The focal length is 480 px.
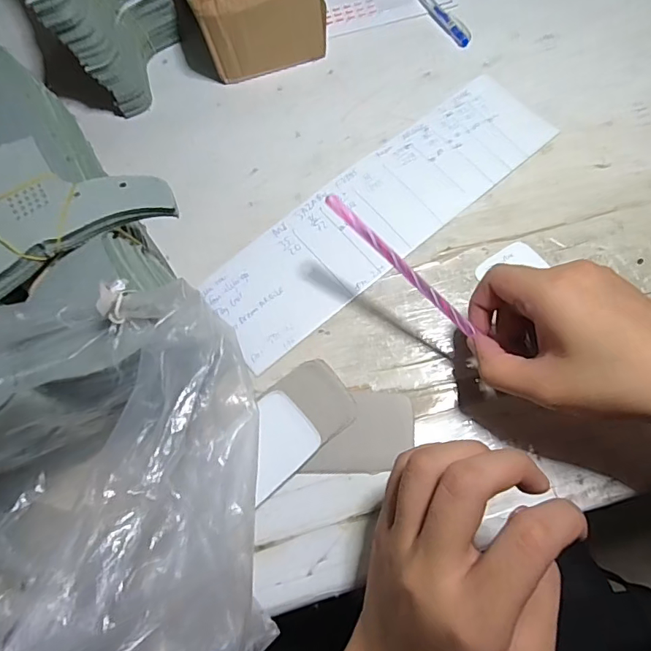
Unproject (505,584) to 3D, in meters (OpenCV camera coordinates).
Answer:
(0.070, 0.100, 0.180)

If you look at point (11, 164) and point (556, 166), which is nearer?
point (11, 164)

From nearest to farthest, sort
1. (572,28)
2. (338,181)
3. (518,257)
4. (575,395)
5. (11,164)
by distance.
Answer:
1. (575,395)
2. (11,164)
3. (518,257)
4. (338,181)
5. (572,28)

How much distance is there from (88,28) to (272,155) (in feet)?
0.538

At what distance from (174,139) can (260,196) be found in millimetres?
102

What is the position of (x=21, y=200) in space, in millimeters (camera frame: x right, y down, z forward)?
(-167, -70, 282)

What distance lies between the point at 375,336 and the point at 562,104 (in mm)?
269

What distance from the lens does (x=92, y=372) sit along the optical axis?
256 mm

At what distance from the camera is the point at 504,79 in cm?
41.2

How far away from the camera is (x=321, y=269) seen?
1.217 feet

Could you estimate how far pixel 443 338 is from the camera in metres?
0.342

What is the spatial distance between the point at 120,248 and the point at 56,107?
0.130 metres

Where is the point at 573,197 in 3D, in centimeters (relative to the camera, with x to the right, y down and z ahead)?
(20.4, -10.5, 37.0)

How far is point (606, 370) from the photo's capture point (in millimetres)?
228

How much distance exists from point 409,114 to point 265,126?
0.127 metres

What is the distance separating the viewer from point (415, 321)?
0.351m

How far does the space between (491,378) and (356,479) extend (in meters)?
0.116

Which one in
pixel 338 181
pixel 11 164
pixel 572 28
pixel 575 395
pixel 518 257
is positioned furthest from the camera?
pixel 572 28

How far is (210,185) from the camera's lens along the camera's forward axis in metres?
0.410

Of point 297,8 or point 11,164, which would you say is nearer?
point 11,164

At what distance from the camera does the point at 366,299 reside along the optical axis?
361 mm

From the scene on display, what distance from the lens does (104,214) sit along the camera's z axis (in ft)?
0.879

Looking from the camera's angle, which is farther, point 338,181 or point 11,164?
point 338,181
